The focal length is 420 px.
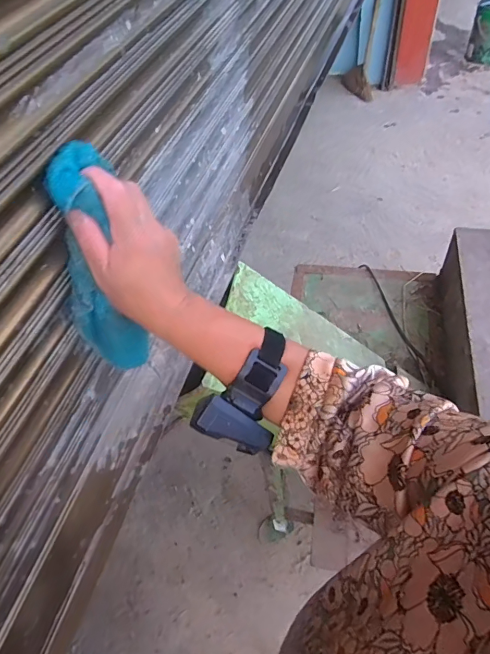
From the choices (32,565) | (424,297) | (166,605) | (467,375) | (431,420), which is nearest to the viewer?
(431,420)

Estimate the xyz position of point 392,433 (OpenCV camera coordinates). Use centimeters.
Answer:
(10.5, 7.6, 29.6)

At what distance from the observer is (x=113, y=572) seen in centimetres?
127.3

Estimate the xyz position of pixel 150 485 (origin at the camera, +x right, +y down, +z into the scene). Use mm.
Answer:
(-321, 539, 1415)

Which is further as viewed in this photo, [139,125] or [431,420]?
[139,125]

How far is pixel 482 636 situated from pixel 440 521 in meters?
0.05

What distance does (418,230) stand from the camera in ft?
6.99

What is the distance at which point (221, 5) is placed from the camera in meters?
0.50

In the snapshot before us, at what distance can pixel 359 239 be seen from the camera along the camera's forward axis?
84.00 inches

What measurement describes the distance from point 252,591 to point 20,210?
1240 mm

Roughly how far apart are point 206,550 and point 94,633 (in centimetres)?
36.6

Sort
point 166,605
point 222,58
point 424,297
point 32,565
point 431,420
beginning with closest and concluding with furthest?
point 431,420 → point 32,565 → point 222,58 → point 424,297 → point 166,605

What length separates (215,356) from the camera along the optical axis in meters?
0.36

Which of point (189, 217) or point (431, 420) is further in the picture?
point (189, 217)

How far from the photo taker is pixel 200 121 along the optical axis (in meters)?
0.52

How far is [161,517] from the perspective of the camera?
4.464 feet

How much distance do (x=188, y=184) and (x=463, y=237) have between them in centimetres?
63.0

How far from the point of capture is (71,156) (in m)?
0.30

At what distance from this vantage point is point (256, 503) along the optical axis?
1.34 meters

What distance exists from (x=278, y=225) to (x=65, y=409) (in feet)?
6.45

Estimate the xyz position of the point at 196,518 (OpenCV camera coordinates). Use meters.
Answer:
(-0.155, 0.614, 1.332)

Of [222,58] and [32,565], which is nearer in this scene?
[32,565]

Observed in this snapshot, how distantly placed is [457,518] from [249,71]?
2.164 feet
